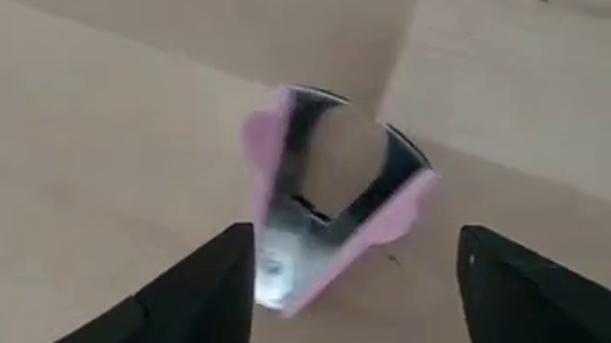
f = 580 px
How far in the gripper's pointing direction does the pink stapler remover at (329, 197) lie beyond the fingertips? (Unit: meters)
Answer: The remaining forward travel before the fingers are even with the pink stapler remover at (329, 197) is 0.036 m.
